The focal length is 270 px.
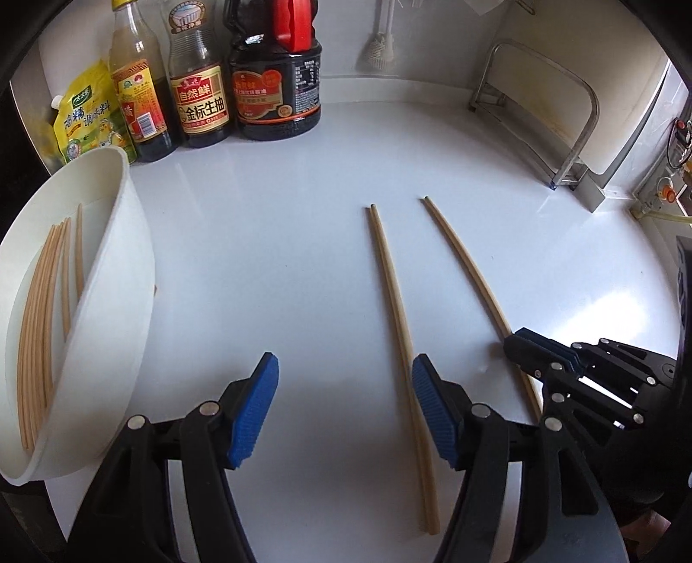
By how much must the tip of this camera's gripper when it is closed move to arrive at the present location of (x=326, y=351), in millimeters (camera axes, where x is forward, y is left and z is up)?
(22, 11, -1)

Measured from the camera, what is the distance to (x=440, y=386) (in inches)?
3.56

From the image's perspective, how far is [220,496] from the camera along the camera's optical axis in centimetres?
4.1

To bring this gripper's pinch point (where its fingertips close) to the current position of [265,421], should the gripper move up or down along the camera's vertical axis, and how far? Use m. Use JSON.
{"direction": "down", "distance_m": 0.039}

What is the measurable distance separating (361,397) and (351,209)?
0.467ft

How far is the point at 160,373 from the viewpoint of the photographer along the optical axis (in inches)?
5.31

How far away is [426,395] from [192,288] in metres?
0.16

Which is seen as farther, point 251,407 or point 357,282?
point 357,282

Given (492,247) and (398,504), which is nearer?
(398,504)

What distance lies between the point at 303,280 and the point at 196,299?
0.08 metres

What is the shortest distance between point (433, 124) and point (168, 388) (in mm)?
415

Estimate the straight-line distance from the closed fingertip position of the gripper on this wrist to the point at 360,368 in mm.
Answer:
24

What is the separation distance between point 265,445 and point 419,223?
0.19m

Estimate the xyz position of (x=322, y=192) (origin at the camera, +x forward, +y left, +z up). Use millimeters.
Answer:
(216, 20, 84)

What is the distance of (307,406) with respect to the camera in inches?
5.40

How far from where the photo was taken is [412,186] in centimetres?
22.9

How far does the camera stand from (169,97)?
193mm

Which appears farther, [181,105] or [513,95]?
[513,95]

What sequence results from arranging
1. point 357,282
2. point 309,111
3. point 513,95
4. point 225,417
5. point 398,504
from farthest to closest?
1. point 513,95
2. point 309,111
3. point 357,282
4. point 398,504
5. point 225,417

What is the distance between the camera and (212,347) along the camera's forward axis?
0.15 metres

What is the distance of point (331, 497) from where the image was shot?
11.2 centimetres

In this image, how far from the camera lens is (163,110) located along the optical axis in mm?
196

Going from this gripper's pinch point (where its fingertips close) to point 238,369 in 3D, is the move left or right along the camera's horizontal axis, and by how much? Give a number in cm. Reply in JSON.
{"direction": "left", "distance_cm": 6.3}

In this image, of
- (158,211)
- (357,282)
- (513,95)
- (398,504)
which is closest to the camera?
(398,504)

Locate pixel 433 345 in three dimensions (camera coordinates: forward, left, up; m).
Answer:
(0.159, -0.056, -0.035)

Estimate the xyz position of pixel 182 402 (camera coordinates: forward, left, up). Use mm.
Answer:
(128, 99, -69)

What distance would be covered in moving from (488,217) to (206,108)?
1.029ft
